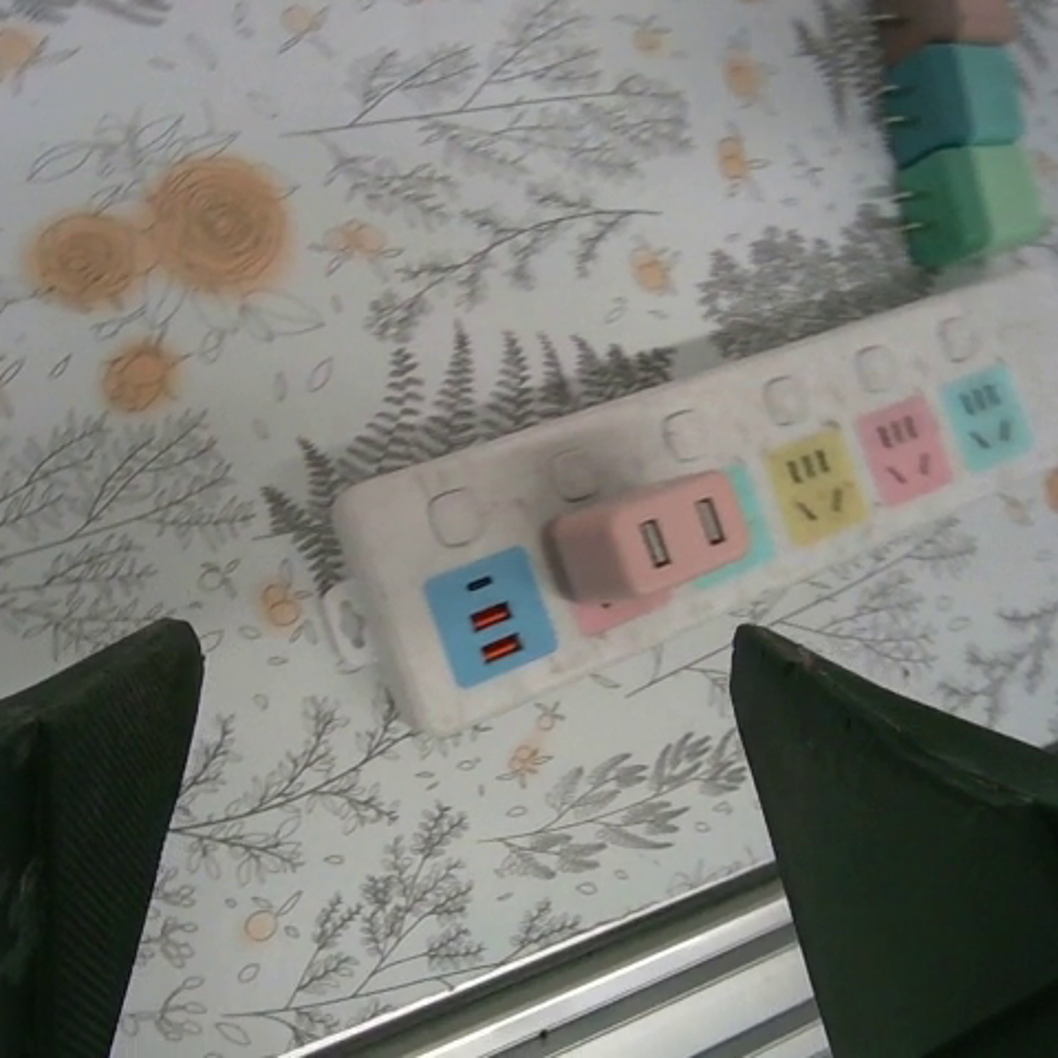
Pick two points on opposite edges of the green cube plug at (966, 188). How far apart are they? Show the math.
Actual span ≈ 4.1 cm
Edges: (958, 151), (982, 254)
Span in pixels = √((982 - 958)² + (254 - 151)²) = 106 px
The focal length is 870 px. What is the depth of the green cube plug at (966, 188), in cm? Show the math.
Depth = focal length · actual span / span in pixels = 870 · 4.1 / 106 = 33.7 cm
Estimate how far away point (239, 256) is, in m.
0.274
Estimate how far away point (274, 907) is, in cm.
26.0
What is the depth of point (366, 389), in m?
0.283
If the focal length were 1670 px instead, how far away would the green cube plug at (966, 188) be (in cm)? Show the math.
Depth = focal length · actual span / span in pixels = 1670 · 4.1 / 106 = 64.6 cm
